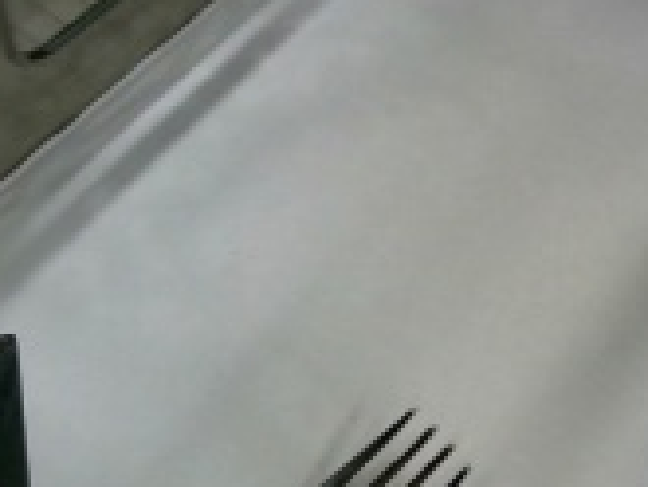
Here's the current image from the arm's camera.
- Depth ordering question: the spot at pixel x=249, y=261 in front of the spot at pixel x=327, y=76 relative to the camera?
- yes
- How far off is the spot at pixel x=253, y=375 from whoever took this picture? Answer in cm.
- ~19.8 cm
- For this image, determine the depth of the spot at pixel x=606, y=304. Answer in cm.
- ~22.2 cm
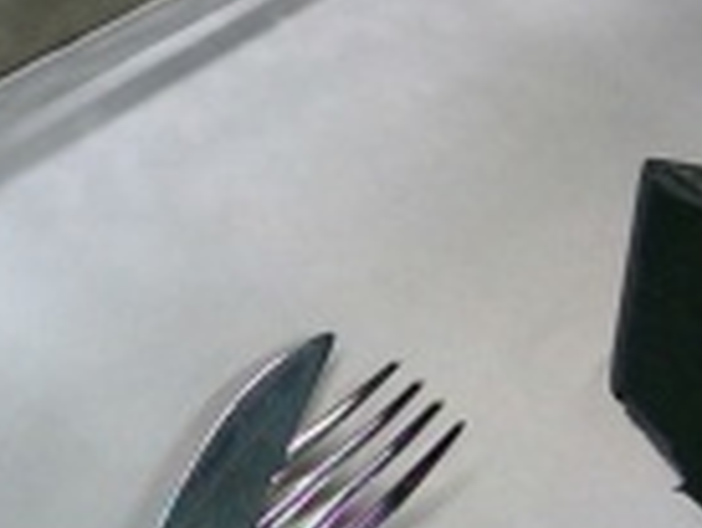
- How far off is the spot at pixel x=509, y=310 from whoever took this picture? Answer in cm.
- ~26.0 cm
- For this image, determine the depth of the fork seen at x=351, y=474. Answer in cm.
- ~22.4 cm
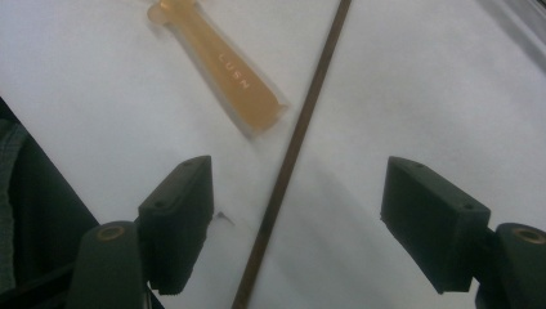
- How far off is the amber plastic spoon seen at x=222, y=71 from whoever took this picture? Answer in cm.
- ~12.3 cm
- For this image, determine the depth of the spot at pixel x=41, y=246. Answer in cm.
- ~17.8 cm
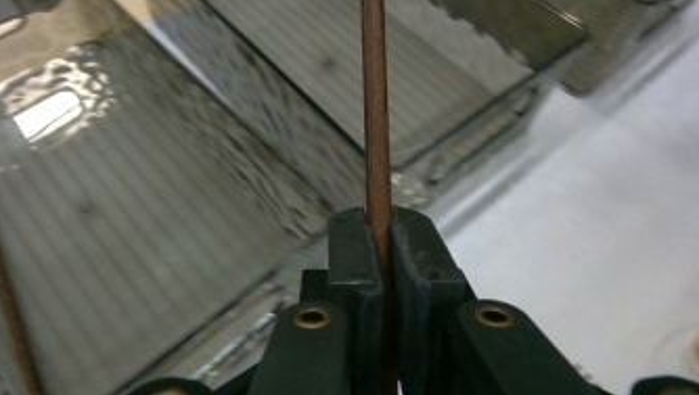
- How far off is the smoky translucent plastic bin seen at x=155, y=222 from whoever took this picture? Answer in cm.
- ~25.5 cm
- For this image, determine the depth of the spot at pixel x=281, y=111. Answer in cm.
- ~24.5 cm
